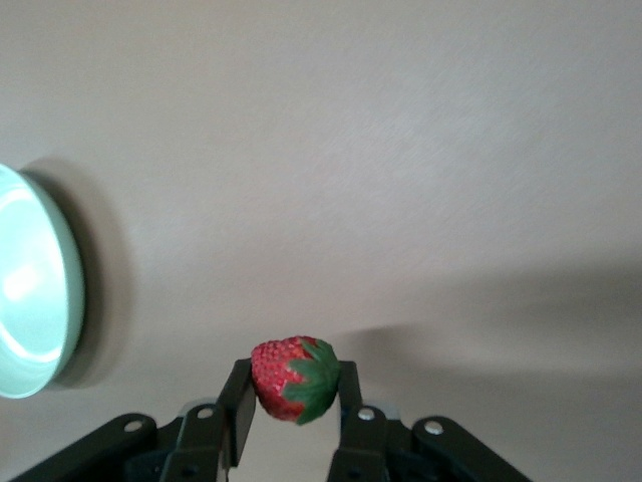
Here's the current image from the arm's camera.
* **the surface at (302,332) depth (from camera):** 23 centimeters
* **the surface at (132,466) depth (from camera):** 10 centimeters
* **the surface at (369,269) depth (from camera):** 21 centimeters
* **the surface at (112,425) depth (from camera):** 11 centimeters
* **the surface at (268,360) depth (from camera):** 15 centimeters
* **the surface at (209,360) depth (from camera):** 27 centimeters
